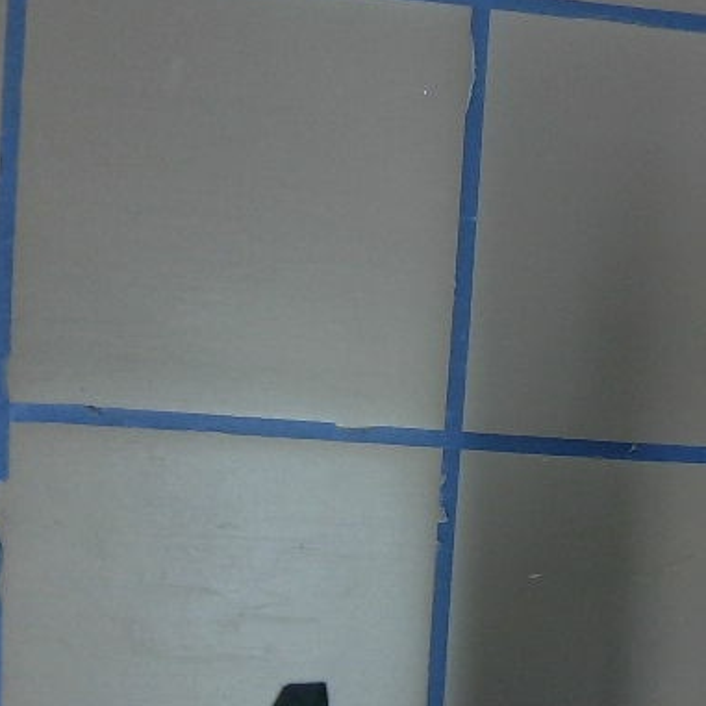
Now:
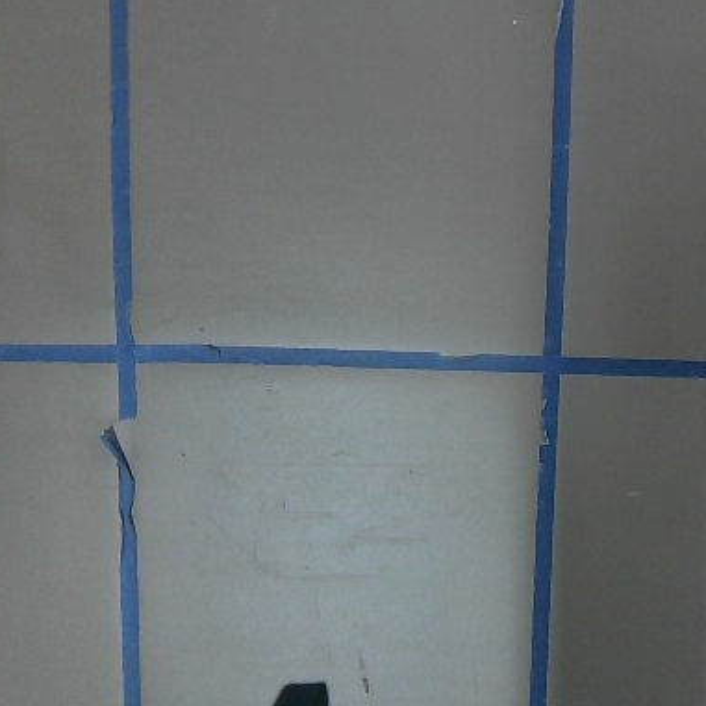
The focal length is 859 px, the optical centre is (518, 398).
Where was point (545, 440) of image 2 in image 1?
[444, 517]
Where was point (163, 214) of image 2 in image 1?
[50, 268]
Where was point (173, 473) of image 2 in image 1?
[44, 541]
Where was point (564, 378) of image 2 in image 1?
[464, 454]
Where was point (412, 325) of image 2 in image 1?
[309, 393]
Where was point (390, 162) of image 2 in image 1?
[292, 226]
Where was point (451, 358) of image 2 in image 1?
[348, 429]
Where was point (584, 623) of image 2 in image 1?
out of view
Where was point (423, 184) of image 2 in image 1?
[326, 250]
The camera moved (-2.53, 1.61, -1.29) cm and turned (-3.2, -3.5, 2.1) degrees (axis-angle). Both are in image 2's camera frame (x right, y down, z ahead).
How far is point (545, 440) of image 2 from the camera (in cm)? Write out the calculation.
Match in image 1: (444, 517)
Lens distortion: small
Without the rotation = (444, 517) rotated by (3.2, 3.5, -2.1) degrees = (500, 470)
Parallax in x = 500 - 545 = -45 px
Pixels from centre = 500 - 518 = -18 px
Depth = (focal length × move right - pixels from centre × move ahead) / parallax = (859 × (-2.53) - (-18) × (-1.29)) / (-45) = (-2173.27 - 23.22) / (-45) = -2196.49 / (-45) = 48.8 cm
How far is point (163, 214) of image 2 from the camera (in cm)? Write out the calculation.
Match in image 1: (50, 268)
Lens distortion: small
Without the rotation = (50, 268) rotated by (3.2, 3.5, -2.1) degrees = (107, 239)
Parallax in x = 107 - 163 = -56 px
Pixels from centre = 107 - 518 = -411 px
Depth = (focal length × move right - pixels from centre × move ahead) / parallax = (859 × (-2.53) - (-411) × (-1.29)) / (-56) = (-2173.27 - 530.19) / (-56) = -2703.46 / (-56) = 48.3 cm
